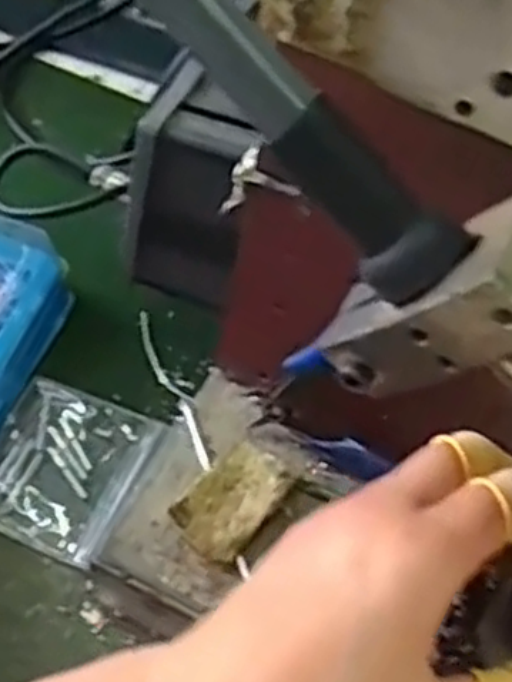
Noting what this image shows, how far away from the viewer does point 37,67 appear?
23.15 inches

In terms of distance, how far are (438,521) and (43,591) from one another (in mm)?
202

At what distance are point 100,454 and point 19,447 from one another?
0.124 ft

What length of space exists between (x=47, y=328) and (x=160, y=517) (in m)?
0.14

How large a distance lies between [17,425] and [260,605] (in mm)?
210

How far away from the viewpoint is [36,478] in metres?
0.43

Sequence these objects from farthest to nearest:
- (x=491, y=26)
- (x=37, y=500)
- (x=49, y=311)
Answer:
(x=49, y=311) > (x=37, y=500) > (x=491, y=26)

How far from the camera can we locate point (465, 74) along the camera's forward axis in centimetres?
19.5

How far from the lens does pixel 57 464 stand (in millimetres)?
433

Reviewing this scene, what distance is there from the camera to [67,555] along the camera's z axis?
0.41 m

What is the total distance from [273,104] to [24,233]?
0.999 ft

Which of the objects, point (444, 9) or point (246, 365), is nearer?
point (444, 9)

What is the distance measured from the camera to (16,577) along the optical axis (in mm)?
402

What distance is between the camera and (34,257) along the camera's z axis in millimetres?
457

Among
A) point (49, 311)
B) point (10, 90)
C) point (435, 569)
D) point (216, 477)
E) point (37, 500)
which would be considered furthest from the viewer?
point (10, 90)

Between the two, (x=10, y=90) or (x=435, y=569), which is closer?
(x=435, y=569)

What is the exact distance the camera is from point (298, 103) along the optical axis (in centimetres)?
19.8

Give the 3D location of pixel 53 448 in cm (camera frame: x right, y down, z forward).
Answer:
(-9.3, 5.0, 43.7)

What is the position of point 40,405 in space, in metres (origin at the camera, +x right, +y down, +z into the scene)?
(-0.102, 0.031, 0.451)

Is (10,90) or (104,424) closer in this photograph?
(104,424)

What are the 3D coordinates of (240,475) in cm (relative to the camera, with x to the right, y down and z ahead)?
(-0.6, 5.4, 38.0)

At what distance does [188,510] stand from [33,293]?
0.15m

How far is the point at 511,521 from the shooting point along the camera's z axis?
0.883 ft
